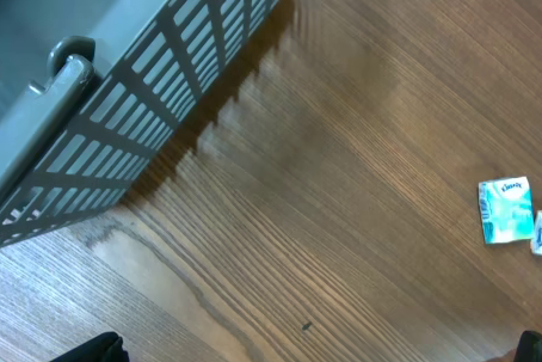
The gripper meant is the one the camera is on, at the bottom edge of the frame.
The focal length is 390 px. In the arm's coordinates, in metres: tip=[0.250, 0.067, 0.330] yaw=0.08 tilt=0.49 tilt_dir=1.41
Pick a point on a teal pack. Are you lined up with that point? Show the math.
Teal pack: at (503, 192)
Where the gripper would land: (281, 250)
Gap right in the picture: about 0.247 m
Gap up in the picture: about 0.067 m
Picture right, in the arm's axes = (cos(yaw), sin(yaw)) = (cos(0.08), sin(0.08)) = (0.997, 0.080)
Picture up, in the arm's axes = (-sin(yaw), cos(yaw)) = (-0.080, 0.997)
Move = gap right * picture right + gap up * picture up = 0.247 * (0.997, 0.080) + 0.067 * (-0.080, 0.997) = (0.241, 0.087) m
New position = tip + move = (0.250, 0.067) + (0.241, 0.087) = (0.491, 0.154) m
Distance to move = sqrt(0.241^2 + 0.087^2) = 0.256 m
Lined up (within 0.02 m)? 0.256 >= 0.02, so no
